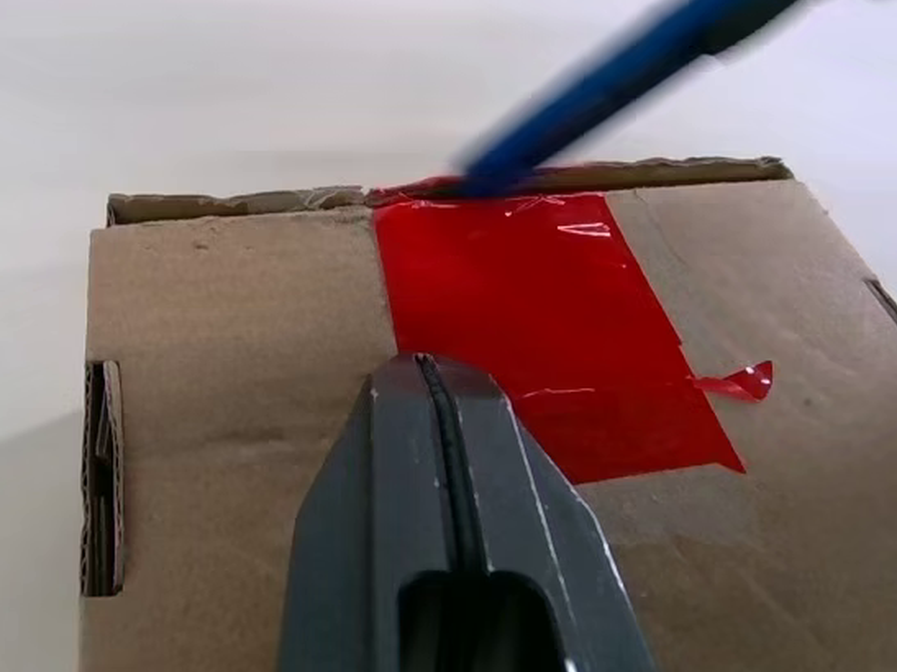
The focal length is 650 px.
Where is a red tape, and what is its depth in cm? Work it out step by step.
Position in the image: (546, 326)
Opposite edges: (408, 202), (732, 448)
Size in the image = √((732 − 408)² + (448 − 202)²) = 407 px
Actual size ≈ 7.1 cm
Depth = focal length × actual size / size in the image = 650 × 7.1 / 407 = 11.3 cm
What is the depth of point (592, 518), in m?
0.07
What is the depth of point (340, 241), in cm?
11.8
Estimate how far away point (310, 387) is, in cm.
10.4
